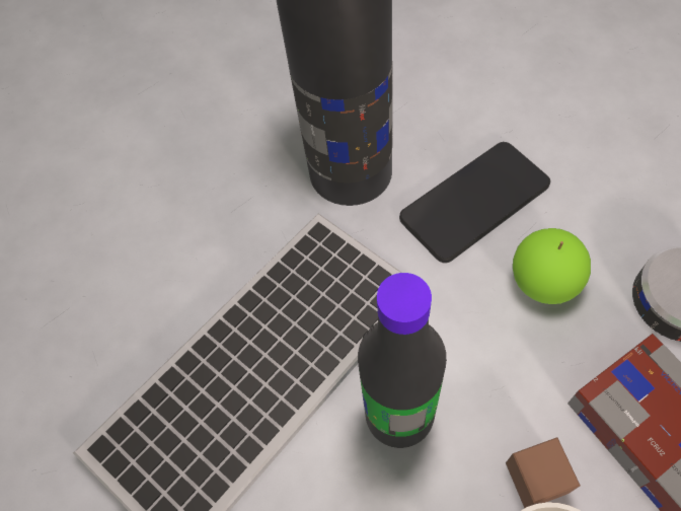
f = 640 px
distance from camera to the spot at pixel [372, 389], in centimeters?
It's roughly 41.8 centimeters from the lens.
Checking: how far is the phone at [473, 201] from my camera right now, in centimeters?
The camera is 63.6 centimeters from the phone at [473, 201].
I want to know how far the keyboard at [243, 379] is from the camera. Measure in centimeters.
I'd say 55.4 centimeters.
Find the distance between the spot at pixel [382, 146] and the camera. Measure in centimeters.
It's about 59.5 centimeters away.
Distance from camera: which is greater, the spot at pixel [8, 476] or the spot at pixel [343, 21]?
The spot at pixel [8, 476] is further.
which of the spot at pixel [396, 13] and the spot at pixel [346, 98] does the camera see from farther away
The spot at pixel [396, 13] sits farther back.
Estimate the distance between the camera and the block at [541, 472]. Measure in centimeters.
47.6 centimeters.
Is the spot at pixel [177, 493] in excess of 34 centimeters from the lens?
Yes.
